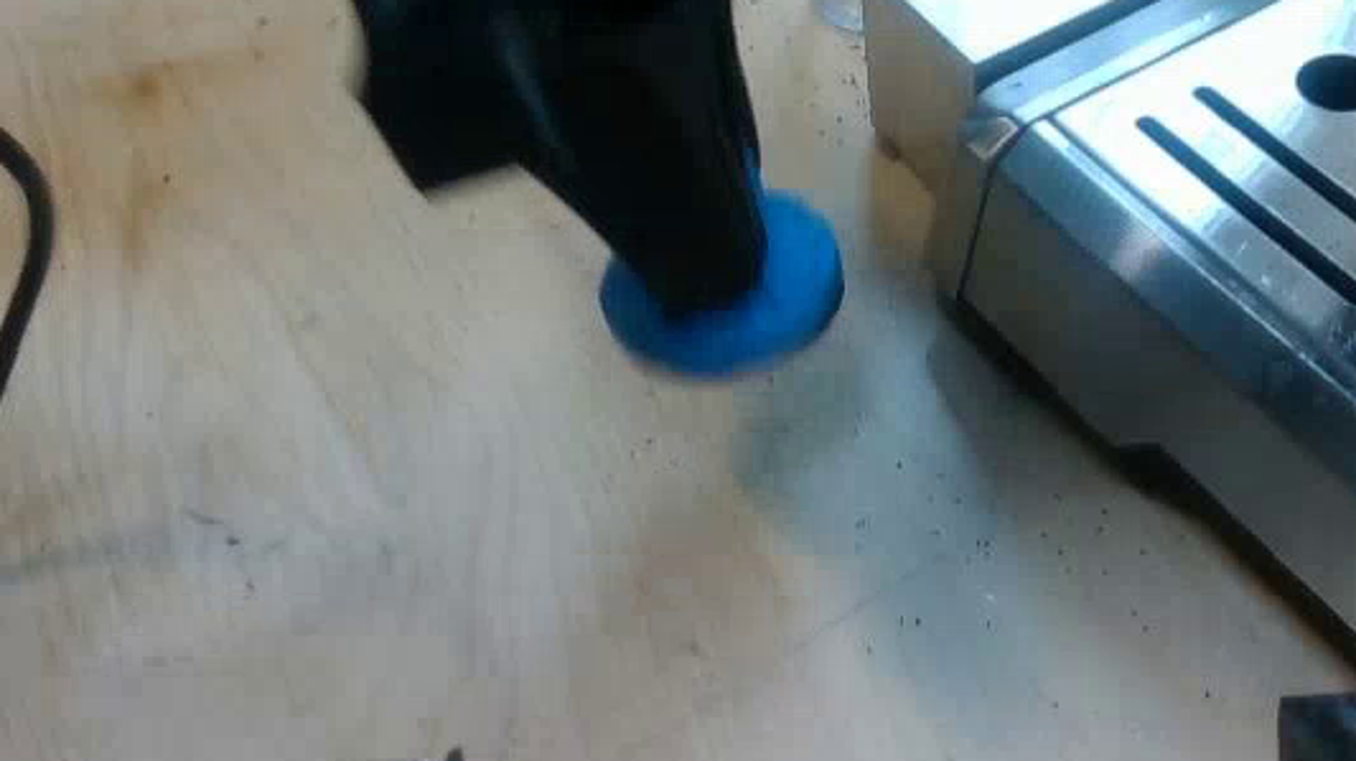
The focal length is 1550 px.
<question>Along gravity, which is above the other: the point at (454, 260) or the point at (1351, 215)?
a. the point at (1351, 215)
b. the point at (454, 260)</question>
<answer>a</answer>
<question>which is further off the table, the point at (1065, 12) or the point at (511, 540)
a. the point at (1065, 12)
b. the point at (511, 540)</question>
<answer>a</answer>
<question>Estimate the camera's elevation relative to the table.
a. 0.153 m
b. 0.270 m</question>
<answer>b</answer>
